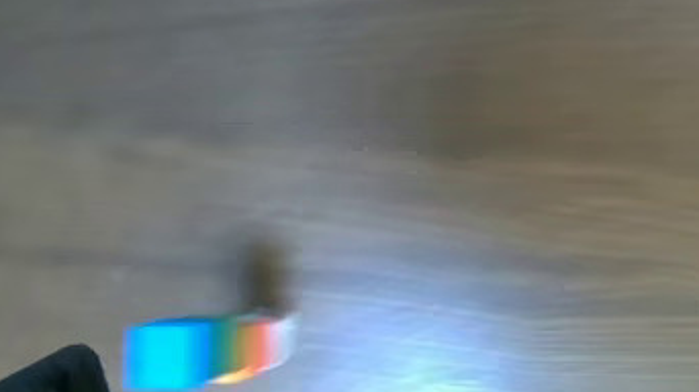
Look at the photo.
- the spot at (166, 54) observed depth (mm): 427
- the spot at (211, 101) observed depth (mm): 419
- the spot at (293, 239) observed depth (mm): 402
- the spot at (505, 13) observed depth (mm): 393
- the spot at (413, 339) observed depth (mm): 384
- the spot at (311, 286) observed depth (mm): 397
